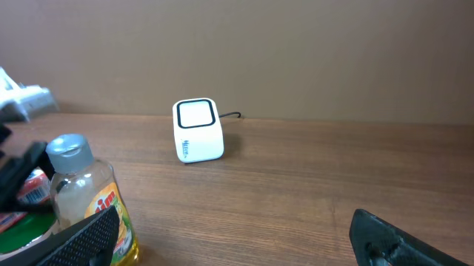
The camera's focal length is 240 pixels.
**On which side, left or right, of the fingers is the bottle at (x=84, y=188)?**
left

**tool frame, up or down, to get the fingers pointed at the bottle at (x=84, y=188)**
down

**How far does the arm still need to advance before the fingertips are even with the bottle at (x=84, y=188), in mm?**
101 millimeters

